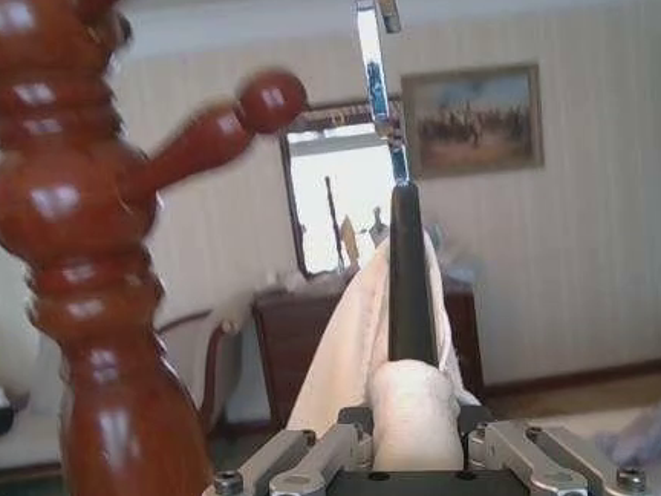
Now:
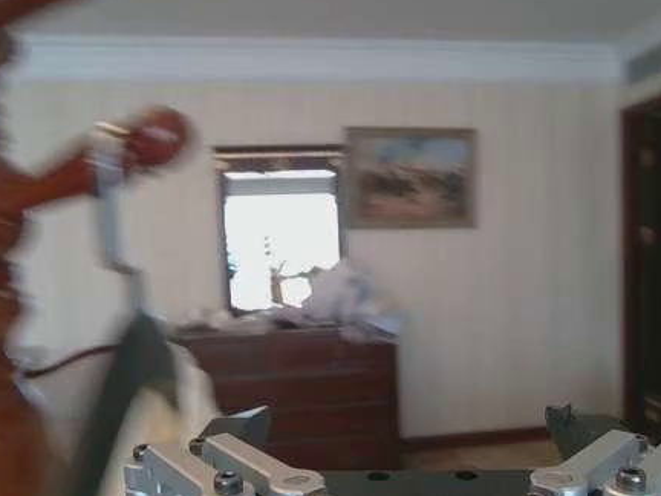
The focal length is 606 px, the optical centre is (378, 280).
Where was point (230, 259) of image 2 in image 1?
[299, 220]
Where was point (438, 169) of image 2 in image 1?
[499, 109]
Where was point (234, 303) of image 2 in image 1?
[307, 265]
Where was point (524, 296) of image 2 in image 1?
[599, 233]
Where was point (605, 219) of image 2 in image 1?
out of view
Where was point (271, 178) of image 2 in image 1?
[327, 136]
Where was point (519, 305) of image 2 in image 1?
[594, 243]
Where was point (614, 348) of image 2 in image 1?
out of view
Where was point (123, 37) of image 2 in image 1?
[172, 9]
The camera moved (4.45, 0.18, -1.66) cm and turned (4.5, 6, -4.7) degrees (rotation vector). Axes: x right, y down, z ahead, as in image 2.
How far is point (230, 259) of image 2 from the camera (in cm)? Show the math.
Match in image 1: (299, 220)
Lens distortion: small
Without the rotation = (299, 220) rotated by (-4.5, -6, 4.7) degrees = (237, 258)
Disparity in x = 237 - 230 = 7 px, too small to triangulate
Depth ≈ 347.3 cm
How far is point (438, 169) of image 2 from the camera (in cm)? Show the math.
Match in image 1: (499, 109)
Lens distortion: small
Without the rotation = (499, 109) rotated by (-4.5, -6, 4.7) degrees = (444, 169)
Disparity in x = 444 - 438 = 6 px, too small to triangulate
Depth ≈ 368.7 cm
